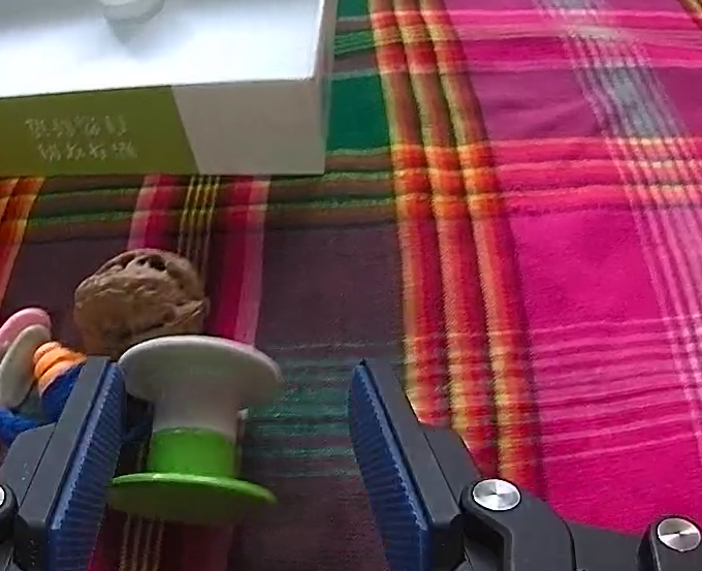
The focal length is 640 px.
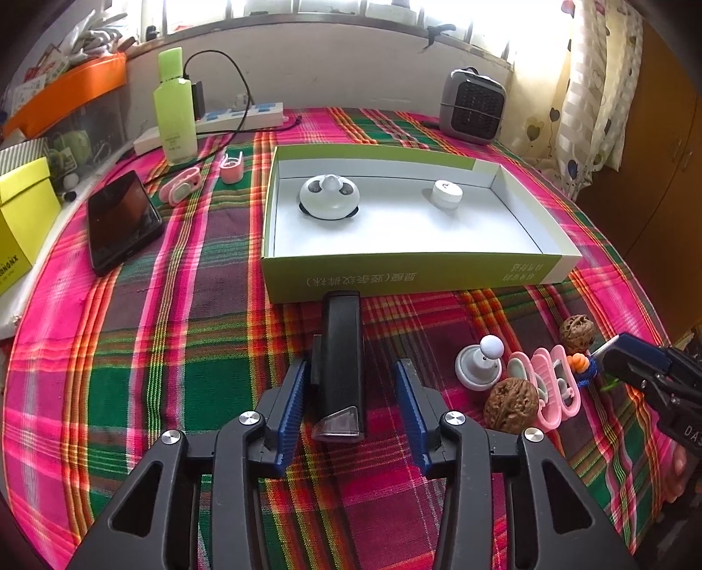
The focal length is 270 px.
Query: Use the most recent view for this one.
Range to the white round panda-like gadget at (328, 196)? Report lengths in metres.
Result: 0.189 meters
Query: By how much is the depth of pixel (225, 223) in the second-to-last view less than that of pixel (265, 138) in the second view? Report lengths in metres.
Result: 0.127 meters
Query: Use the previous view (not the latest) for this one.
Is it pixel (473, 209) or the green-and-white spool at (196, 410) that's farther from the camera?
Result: Pixel (473, 209)
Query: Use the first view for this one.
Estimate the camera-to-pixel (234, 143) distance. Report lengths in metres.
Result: 0.174 meters
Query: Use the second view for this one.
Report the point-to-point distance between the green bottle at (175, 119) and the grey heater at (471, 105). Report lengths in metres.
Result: 0.442 meters
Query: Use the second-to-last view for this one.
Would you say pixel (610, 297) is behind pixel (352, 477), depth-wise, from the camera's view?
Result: Yes
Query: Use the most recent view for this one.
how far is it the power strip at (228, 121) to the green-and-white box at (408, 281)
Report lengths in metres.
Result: 0.365 meters
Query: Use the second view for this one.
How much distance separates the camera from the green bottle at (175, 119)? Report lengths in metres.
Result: 0.211 meters
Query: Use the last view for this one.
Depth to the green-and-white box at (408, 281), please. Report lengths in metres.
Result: 0.150 meters
